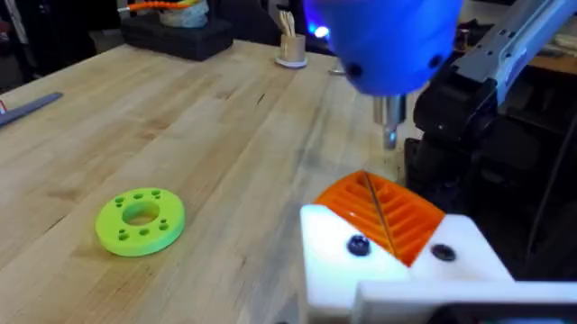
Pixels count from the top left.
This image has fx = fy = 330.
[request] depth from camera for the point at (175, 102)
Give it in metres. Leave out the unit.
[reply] 0.610
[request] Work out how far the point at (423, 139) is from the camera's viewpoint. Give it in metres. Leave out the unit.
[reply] 0.435
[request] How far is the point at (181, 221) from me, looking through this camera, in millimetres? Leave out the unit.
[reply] 355
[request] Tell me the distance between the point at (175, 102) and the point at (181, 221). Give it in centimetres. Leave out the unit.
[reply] 32.5
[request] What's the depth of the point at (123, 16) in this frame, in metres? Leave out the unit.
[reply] 0.819
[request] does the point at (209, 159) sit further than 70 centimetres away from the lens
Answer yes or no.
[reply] no
